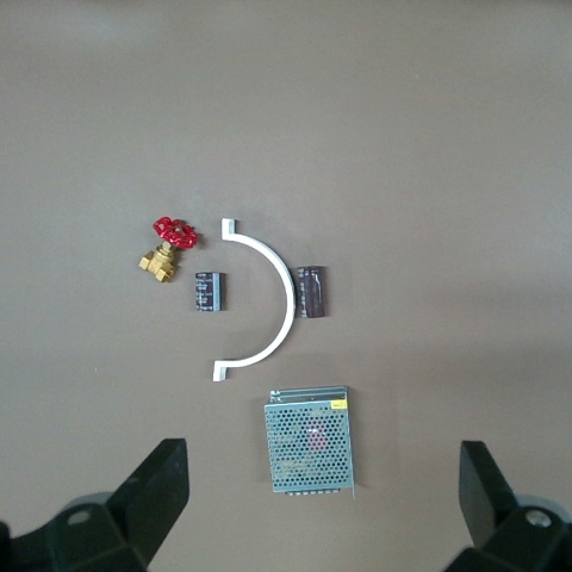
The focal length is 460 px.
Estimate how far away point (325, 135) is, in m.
0.560
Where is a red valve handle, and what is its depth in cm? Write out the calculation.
Position in the image: (178, 232)
Edges: (156, 221), (196, 243)
Span in the image = sqrt((196 - 156)^2 + (243 - 221)^2) = 46 px
Physical span ≈ 5.1 cm
Depth = focal length * physical span / span in the image = 460 * 5.1 / 46 = 51.0 cm
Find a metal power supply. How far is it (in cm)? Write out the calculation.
Position in the image: (308, 420)
Edges: (305, 389), (312, 494)
Span in the image = sqrt((312 - 305)^2 + (494 - 389)^2) = 105 px
Physical span ≈ 12.6 cm
Depth = focal length * physical span / span in the image = 460 * 12.6 / 105 = 55.2 cm
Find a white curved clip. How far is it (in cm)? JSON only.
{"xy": [228, 223], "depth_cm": 55.3}
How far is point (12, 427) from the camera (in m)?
0.594
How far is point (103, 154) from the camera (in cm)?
56.7
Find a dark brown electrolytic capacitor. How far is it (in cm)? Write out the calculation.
Position in the image: (310, 274)
Edges: (311, 266), (311, 317)
Span in the image = 317 - 266 = 51 px
Physical span ≈ 6.2 cm
Depth = focal length * physical span / span in the image = 460 * 6.2 / 51 = 55.9 cm
